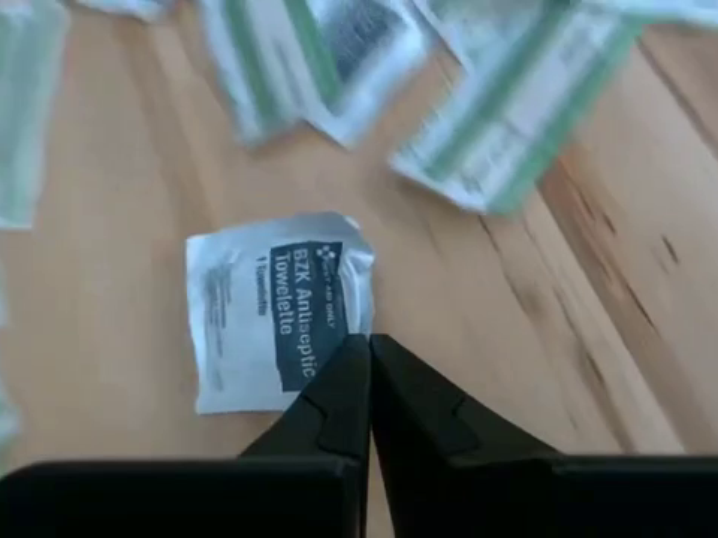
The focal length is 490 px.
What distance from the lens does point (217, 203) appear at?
14.3 cm

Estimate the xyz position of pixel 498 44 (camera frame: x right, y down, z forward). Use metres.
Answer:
(0.040, -0.065, 0.143)

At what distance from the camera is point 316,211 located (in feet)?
0.46

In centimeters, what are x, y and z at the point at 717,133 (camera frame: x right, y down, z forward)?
(9.3, -3.5, 13.3)

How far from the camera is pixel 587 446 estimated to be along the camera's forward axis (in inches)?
4.65

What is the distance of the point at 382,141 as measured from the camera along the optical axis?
0.466 feet

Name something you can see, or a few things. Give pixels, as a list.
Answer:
- blue label [322,356]

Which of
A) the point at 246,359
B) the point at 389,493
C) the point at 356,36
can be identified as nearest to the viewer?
the point at 389,493

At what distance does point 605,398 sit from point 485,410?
65 millimetres

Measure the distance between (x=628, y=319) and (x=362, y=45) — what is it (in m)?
0.11

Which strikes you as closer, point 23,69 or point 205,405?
point 205,405

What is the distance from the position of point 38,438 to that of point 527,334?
13.8 centimetres

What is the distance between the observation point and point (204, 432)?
128mm

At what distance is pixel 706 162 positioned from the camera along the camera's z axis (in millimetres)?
131

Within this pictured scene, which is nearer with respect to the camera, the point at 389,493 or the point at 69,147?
the point at 389,493

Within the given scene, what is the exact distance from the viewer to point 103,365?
0.444ft

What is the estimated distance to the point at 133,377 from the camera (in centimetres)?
13.4
